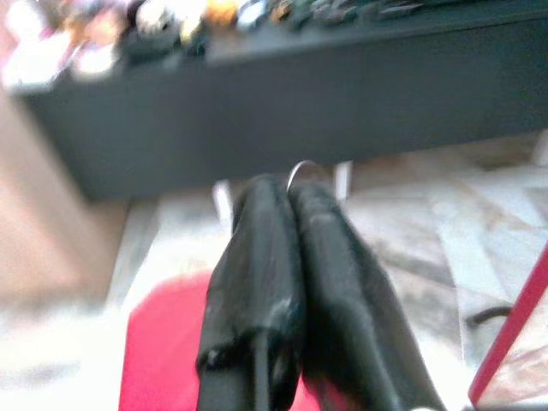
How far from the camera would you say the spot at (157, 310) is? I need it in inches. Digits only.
16.3
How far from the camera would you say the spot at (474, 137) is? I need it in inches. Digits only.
39.0
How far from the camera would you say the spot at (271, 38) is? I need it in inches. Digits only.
32.8
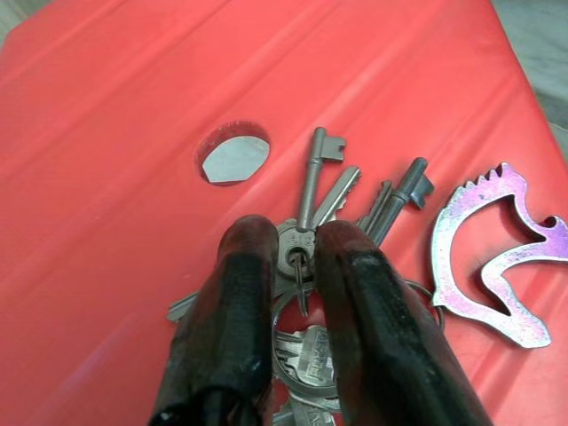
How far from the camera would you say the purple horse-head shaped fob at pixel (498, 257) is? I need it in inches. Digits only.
4.5
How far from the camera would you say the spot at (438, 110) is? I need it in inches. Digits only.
5.6
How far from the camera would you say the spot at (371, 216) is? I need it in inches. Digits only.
4.9
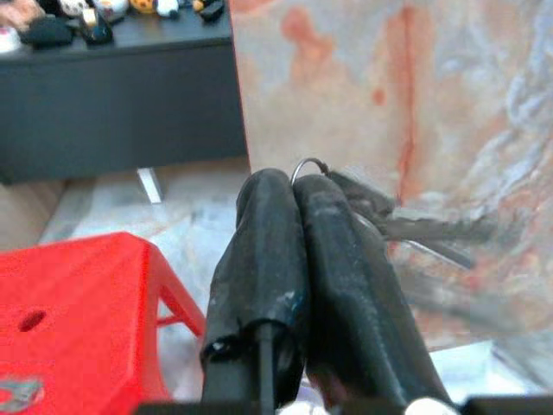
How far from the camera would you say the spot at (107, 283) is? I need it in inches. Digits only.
18.4
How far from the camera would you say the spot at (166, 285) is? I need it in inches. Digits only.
21.7
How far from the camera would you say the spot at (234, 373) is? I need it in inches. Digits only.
2.6
